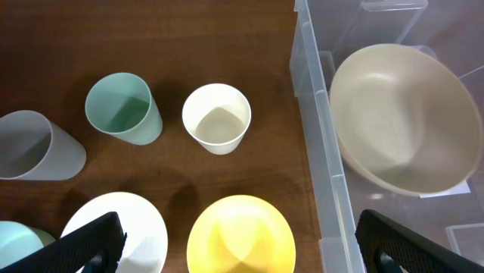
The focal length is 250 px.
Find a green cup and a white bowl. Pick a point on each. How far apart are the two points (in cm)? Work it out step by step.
Green cup: at (122, 109), depth ≈ 34.0 cm
White bowl: at (407, 117), depth ≈ 36.9 cm
Offset in the image plane ≈ 41.7 cm
Depth offset = 36.9 − 34.0 = 2.9 cm
Distance = √(offset in the image plane² + depth offset²) = √(41.7² + 2.9²) = 41.8 cm
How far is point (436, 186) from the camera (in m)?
0.283
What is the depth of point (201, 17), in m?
0.427
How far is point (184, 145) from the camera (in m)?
0.353
